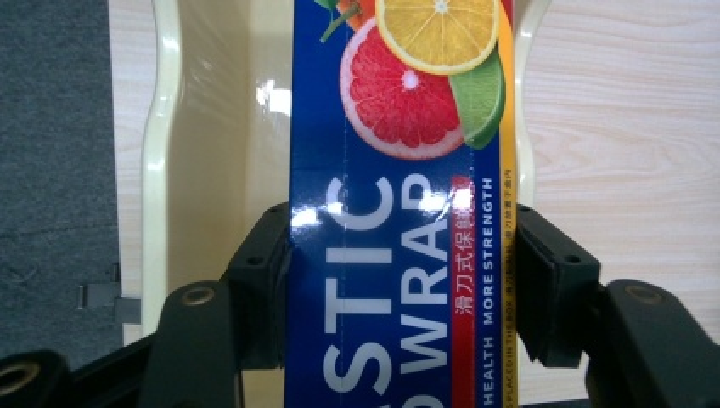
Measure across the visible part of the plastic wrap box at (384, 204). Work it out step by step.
Physical size ≈ 5.2 cm
Edges: (289, 204), (517, 204)
Size in pixels = 517 - 289 = 228 px
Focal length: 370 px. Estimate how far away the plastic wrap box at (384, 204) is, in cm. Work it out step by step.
Depth = focal length × physical size / size in pixels = 370 × 5.2 / 228 = 8.4 cm
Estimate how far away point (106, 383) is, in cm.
6.2
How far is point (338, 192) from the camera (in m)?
0.084
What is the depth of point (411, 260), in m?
0.082
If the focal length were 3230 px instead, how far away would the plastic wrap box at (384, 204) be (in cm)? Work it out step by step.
Depth = focal length × physical size / size in pixels = 3230 × 5.2 / 228 = 73.7 cm
